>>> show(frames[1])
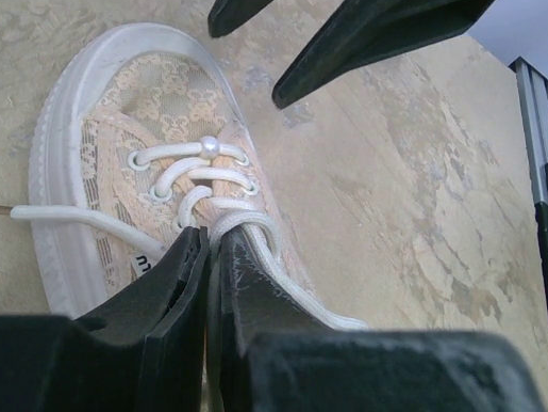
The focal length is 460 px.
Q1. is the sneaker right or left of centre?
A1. left

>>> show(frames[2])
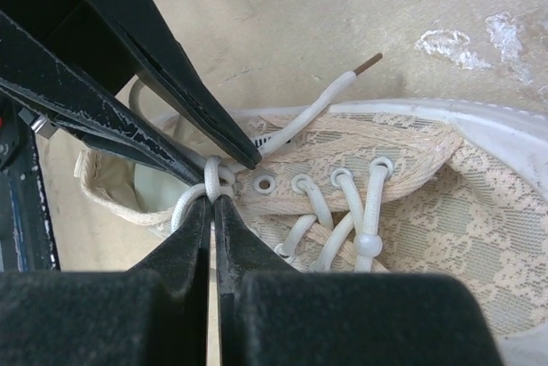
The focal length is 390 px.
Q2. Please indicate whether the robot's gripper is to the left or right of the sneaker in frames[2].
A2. left

